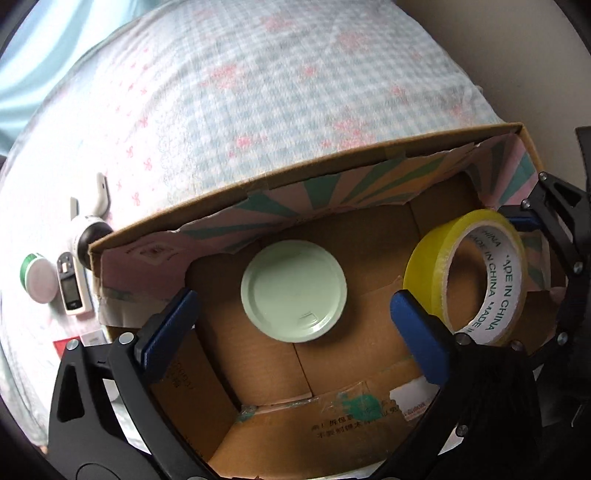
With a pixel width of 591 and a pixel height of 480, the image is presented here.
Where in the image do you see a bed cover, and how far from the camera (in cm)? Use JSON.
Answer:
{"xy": [259, 92], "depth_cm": 20.6}

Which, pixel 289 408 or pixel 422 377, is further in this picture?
pixel 289 408

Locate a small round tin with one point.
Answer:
(39, 279)

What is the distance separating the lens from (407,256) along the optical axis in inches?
7.14

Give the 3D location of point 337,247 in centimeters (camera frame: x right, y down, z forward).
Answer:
(3.4, 1.7, 18.3)

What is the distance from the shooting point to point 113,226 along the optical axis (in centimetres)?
19.4

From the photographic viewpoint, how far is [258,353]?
17.3cm

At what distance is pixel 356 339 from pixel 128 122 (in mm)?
353

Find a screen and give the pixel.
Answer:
(72, 286)

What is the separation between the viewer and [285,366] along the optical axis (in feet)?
0.563

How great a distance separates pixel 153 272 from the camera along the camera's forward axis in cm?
13.9

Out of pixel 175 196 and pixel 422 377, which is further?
pixel 175 196

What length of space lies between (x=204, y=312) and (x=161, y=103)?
0.240 metres

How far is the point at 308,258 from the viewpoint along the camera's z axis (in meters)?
0.146

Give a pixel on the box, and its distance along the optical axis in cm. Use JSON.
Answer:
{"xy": [303, 174], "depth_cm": 9.8}

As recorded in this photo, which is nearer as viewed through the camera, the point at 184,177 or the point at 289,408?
the point at 289,408

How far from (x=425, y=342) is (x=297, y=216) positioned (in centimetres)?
11.0

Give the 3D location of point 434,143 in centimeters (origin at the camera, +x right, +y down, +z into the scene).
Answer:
(7.2, -4.3, 9.8)

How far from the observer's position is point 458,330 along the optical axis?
0.551ft

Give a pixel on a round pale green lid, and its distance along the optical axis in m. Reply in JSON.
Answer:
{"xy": [294, 290], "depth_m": 0.144}

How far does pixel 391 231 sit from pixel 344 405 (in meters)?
0.149

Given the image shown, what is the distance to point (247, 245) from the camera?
18.2 centimetres
